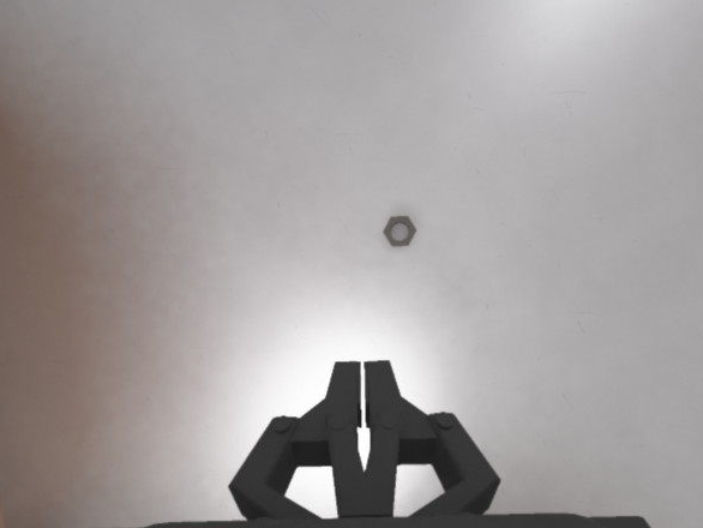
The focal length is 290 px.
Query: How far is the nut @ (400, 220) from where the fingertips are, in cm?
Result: 23.6 centimetres.
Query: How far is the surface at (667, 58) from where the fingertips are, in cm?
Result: 43.1 centimetres.
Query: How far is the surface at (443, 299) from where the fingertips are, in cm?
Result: 24.7 centimetres.
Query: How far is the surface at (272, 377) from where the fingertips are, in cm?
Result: 30.2 centimetres.
